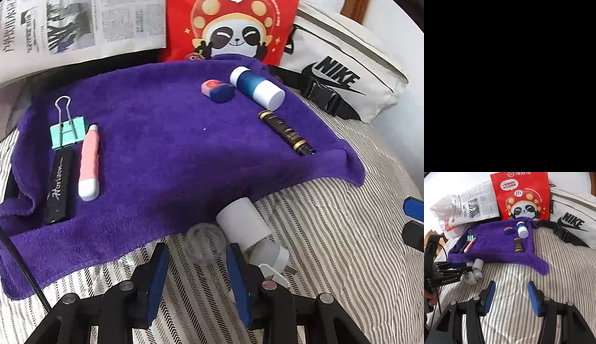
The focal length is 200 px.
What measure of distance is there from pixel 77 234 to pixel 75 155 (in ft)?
0.33

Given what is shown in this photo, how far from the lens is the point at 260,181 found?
0.14 meters

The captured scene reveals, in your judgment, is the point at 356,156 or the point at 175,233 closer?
the point at 175,233

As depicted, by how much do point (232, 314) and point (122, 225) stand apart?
3.67 inches

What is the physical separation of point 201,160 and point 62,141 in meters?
0.15

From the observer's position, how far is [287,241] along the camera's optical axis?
0.14m

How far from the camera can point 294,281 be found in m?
0.12

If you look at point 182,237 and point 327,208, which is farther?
point 327,208

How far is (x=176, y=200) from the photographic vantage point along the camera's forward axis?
11.3cm

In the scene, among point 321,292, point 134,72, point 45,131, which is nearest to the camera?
point 321,292

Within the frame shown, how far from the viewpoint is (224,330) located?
98mm

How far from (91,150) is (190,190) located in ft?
0.35

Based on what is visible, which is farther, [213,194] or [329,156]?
[329,156]

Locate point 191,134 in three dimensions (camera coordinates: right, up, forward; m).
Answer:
(-0.020, 0.038, 0.195)

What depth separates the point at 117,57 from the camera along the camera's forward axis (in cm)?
21.2

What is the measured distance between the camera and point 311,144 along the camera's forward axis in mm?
213

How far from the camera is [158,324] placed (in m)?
0.09

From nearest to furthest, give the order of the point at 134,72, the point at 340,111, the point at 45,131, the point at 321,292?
the point at 321,292 < the point at 45,131 < the point at 134,72 < the point at 340,111

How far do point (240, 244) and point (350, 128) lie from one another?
33.7cm

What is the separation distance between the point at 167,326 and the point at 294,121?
255 mm

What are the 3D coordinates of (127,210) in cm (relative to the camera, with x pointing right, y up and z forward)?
(-4.8, -2.2, 10.3)

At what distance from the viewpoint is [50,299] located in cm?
8.3

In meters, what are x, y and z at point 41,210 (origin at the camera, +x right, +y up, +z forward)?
(-0.137, -0.026, 0.112)
